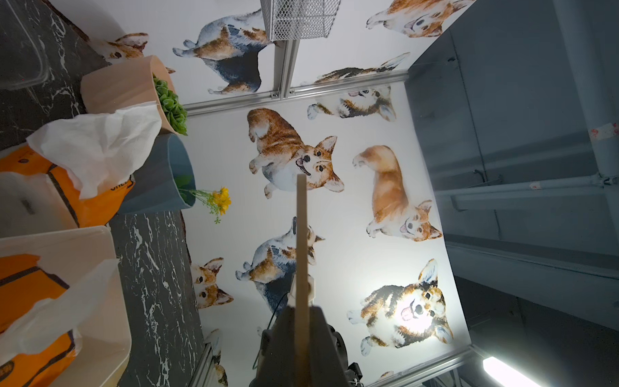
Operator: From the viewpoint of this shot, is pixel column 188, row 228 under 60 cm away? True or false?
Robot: false
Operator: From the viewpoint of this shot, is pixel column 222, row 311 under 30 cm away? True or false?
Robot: false
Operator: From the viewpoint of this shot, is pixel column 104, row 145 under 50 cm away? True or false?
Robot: true
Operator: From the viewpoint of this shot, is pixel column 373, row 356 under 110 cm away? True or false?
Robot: true
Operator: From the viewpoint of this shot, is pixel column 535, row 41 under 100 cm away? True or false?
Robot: false
